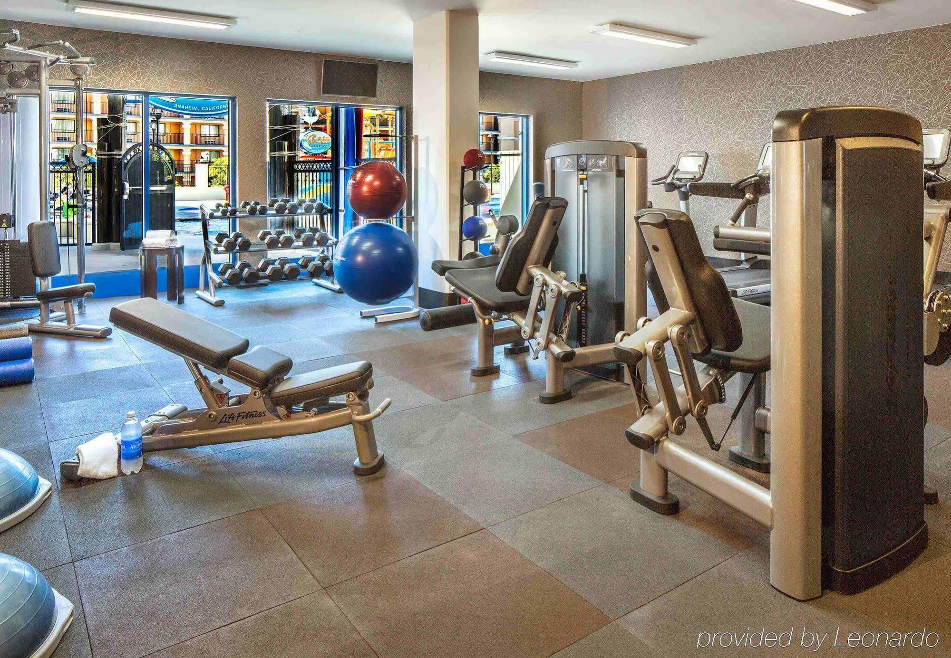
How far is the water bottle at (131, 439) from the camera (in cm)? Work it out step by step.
Edges: (131, 411), (131, 473)
True span: about 23.2 cm
Span in the image = 473 - 411 = 62 px
Focal length: about 710 px
Distance = focal length * true span / span in the image = 710 * 23.2 / 62 = 265.7 cm
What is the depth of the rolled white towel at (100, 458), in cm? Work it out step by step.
Edges: (105, 432), (105, 478)
True span: about 16.9 cm
Span in the image = 478 - 432 = 46 px
Distance = focal length * true span / span in the image = 710 * 16.9 / 46 = 260.8 cm
